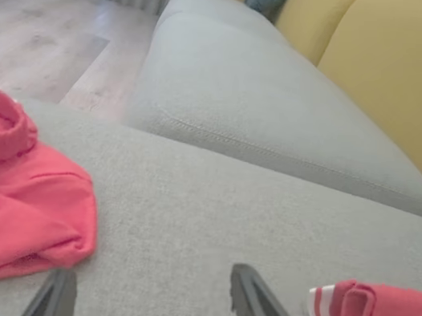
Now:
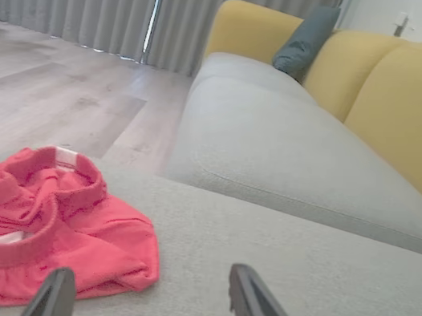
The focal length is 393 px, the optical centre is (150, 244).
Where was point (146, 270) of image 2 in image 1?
[79, 240]
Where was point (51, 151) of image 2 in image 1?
out of view
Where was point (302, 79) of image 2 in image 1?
[274, 18]
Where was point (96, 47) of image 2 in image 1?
out of view
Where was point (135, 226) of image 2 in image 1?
[67, 183]
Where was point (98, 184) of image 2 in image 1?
[19, 128]
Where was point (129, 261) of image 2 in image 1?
[56, 228]
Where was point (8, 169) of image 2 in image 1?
out of view
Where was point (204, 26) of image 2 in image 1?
out of view
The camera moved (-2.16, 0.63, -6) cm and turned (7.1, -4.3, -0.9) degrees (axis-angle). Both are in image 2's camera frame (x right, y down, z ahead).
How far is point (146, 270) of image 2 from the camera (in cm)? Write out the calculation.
Same point in image 1: (79, 240)
Lens distortion: small
With the camera's turn undone = (79, 240) rotated by (-7.1, 4.3, 0.9) degrees = (108, 288)
Disparity in x = 108 − 146 = -38 px
Pixels from centre = 108 − 150 = -42 px
Depth = (focal length × move right − pixels from centre × move ahead) ÷ disparity = (393 × (-2.16) − (-42) × (-6)) ÷ (-38) = (-848.88 − 252) ÷ (-38) = -1100.88 ÷ (-38) = 29.0 cm
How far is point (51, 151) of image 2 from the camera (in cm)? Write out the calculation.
Same point in image 1: out of view, so can't triangulate
Depth by eye ≈ 35.7 cm
